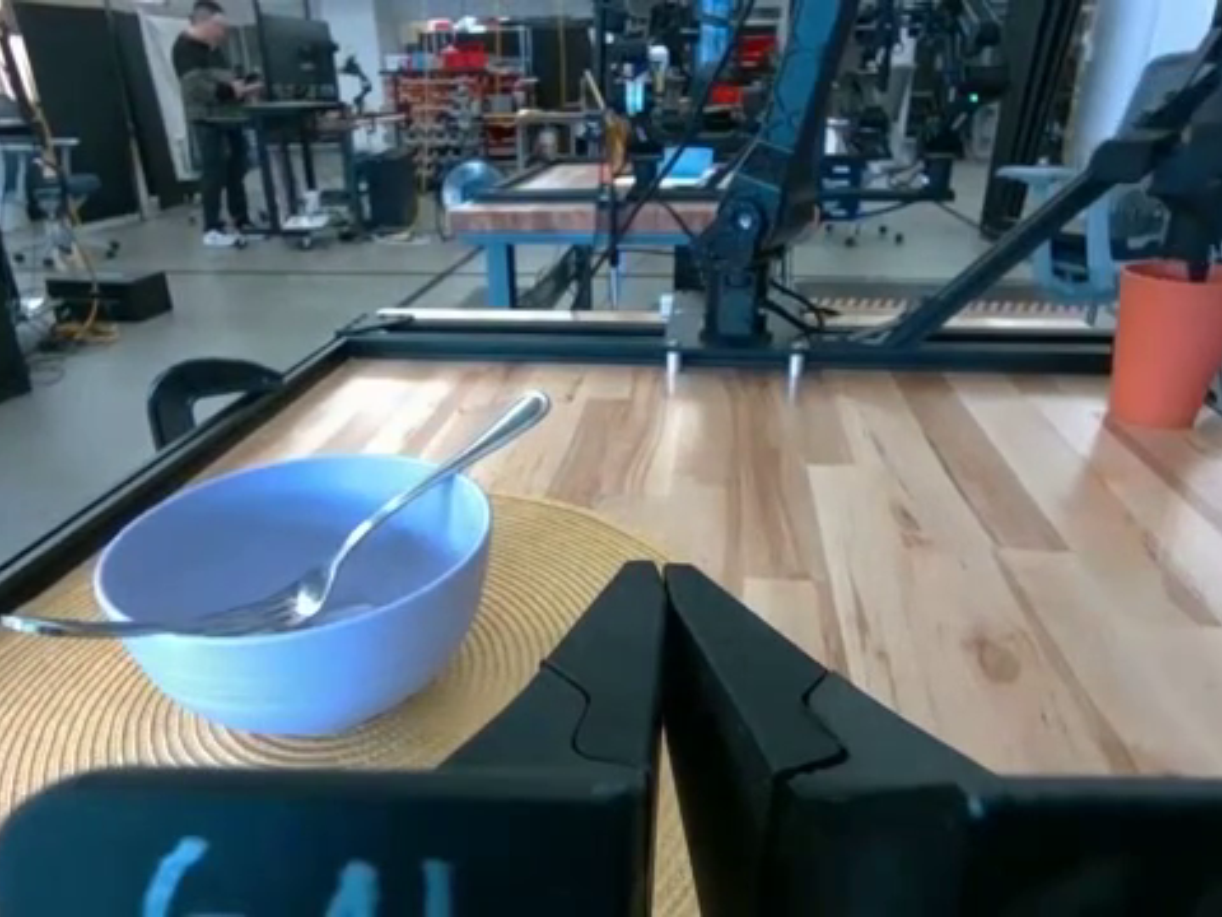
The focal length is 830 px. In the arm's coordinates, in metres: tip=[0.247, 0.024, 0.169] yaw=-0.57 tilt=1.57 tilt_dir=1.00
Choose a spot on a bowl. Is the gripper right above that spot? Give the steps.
Bowl: at (253, 526)
Where the gripper would land: below the image
Offset right in the image ≈ -0.180 m
Offset up in the image ≈ 0.270 m
Image right, in the arm's axes = (cos(yaw), sin(yaw)) = (cos(-0.57), sin(-0.57)) = (0.842, -0.540)
Image up, in the arm's axes = (-sin(yaw), cos(yaw)) = (0.540, 0.842)
Move = offset right · image right + offset up · image up = -0.180 · (0.842, -0.540) + 0.270 · (0.540, 0.842) = (-0.006, 0.325) m
Target = tip + move = (0.247, 0.024) + (-0.006, 0.325) = (0.241, 0.349) m
Length of the move = √((-0.006)² + 0.325²) = 0.325 m
Lined up (within 0.02 m)? 0.325 ≥ 0.02, so no
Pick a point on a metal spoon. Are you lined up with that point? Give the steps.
Metal spoon: at (281, 612)
Where the gripper would land: below the image
Offset right in the image ≈ -0.156 m
Offset up in the image ≈ 0.228 m
Image right, in the arm's axes = (cos(yaw), sin(yaw)) = (cos(-0.57), sin(-0.57)) = (0.842, -0.540)
Image up, in the arm's axes = (-sin(yaw), cos(yaw)) = (0.540, 0.842)
Move = offset right · image right + offset up · image up = -0.156 · (0.842, -0.540) + 0.228 · (0.540, 0.842) = (-0.008, 0.276) m
Target = tip + move = (0.247, 0.024) + (-0.008, 0.276) = (0.239, 0.300) m
Length of the move = √((-0.008)² + 0.276²) = 0.276 m
Lined up (within 0.02 m)? 0.276 ≥ 0.02, so no
